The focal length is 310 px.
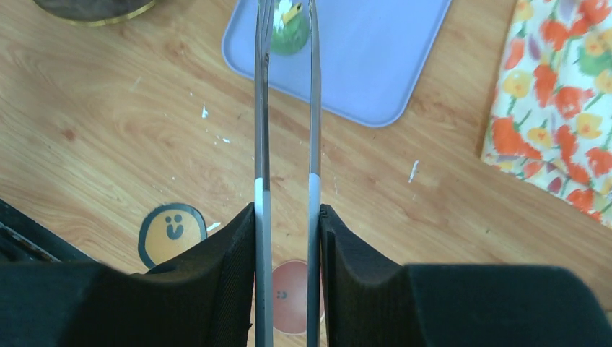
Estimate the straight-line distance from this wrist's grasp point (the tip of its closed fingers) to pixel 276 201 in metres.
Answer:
0.217

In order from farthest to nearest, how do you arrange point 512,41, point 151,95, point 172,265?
point 151,95 > point 512,41 > point 172,265

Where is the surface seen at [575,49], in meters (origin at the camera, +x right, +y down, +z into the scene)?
(0.296, -0.133, 0.334)

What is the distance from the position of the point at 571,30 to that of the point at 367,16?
22.1 cm

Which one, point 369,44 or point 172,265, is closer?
point 172,265

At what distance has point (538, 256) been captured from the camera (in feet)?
1.135

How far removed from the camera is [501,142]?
31.2cm

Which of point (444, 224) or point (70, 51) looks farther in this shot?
point (70, 51)

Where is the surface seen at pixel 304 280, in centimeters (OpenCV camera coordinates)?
(0.2, 12.7, 36.2)

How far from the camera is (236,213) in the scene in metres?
0.367

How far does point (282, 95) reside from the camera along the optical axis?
0.362 metres

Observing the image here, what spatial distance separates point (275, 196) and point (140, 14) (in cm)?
27.4

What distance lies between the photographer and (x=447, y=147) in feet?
1.152

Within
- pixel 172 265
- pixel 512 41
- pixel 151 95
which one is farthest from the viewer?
pixel 151 95

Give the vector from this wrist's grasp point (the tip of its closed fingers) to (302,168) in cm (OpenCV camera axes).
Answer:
(0.6, -2.3, 21.3)

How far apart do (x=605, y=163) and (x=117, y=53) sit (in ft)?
1.870

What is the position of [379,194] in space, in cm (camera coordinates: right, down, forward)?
(8.8, 2.7, 35.6)

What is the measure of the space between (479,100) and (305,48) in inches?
8.13

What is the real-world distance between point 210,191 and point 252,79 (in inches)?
5.55

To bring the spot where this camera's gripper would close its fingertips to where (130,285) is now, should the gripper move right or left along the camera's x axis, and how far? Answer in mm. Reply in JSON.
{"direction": "left", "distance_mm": 16}

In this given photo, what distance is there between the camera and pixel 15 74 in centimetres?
38.2

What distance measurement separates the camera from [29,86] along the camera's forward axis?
0.381 meters

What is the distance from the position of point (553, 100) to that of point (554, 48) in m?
0.060

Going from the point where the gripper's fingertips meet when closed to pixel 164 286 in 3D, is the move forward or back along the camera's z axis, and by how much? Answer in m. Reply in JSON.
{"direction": "back", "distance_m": 0.107}

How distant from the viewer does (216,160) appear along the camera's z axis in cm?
36.8

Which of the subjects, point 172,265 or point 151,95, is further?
point 151,95

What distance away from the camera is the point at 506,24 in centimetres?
34.6
